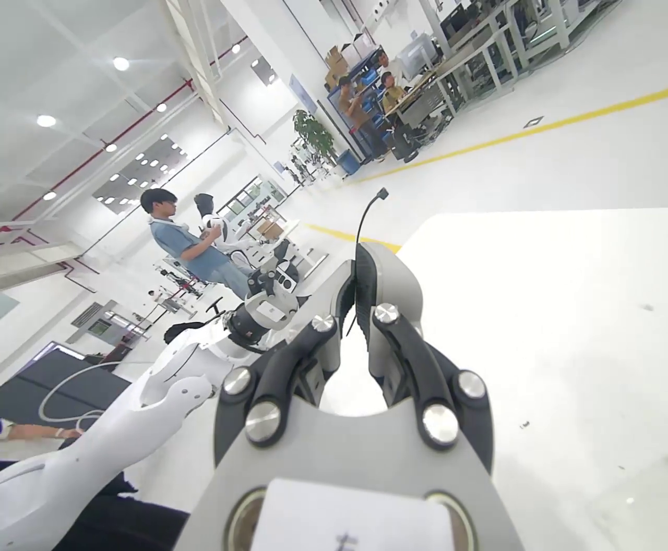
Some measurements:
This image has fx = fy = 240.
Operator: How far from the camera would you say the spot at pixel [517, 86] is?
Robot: 2.990 meters
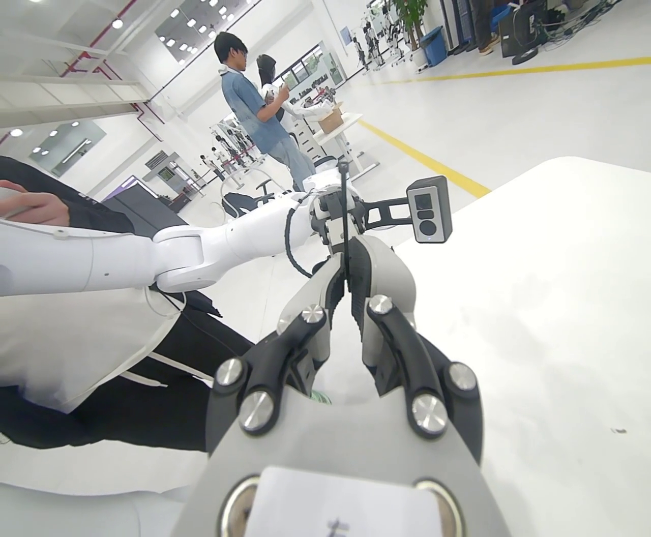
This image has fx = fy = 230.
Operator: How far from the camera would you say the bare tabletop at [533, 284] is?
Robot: 0.410 meters
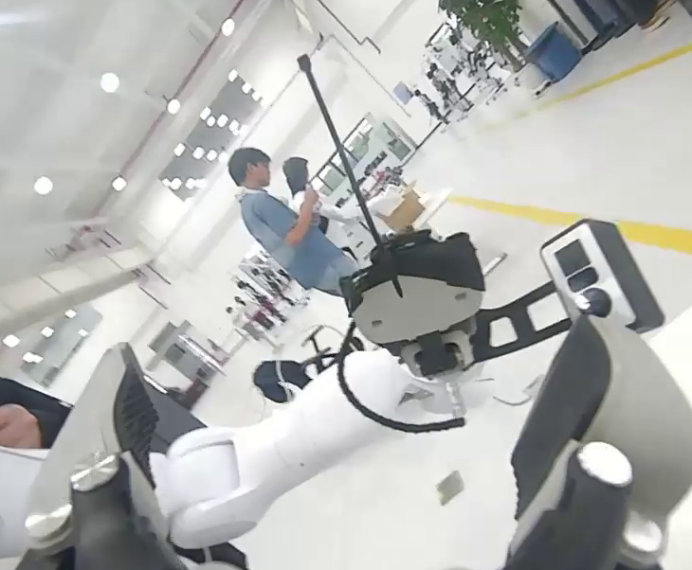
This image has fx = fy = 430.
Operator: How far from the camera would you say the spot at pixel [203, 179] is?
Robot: 7.469 meters
